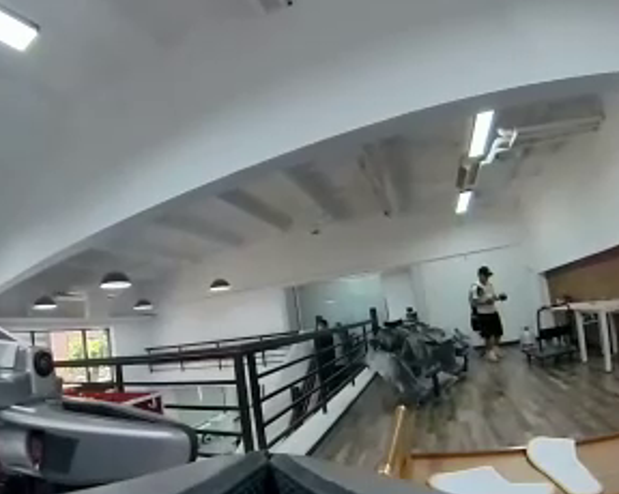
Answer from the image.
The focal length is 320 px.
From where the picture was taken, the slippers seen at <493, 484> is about 54 centimeters away.
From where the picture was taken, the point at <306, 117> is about 202 centimeters away.
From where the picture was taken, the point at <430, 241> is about 590 centimeters away.
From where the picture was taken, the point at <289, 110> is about 208 centimeters away.
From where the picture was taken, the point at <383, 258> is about 572 centimeters away.
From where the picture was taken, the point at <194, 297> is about 539 centimeters away.
